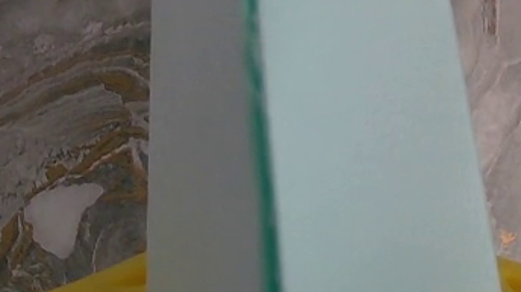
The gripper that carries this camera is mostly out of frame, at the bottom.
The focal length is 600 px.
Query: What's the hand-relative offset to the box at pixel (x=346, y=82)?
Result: 0.1 cm right / 4.2 cm up / 1.0 cm back
